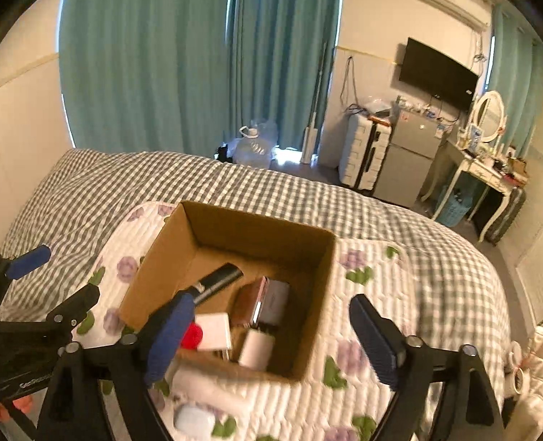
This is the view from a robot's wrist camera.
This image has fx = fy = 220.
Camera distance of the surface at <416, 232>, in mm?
379 mm.

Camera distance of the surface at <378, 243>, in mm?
358 mm.

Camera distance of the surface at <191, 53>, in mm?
1142 mm.

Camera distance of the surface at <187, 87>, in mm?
1268 mm.

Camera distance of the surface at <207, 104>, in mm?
1604 mm.

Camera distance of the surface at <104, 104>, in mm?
743 mm.

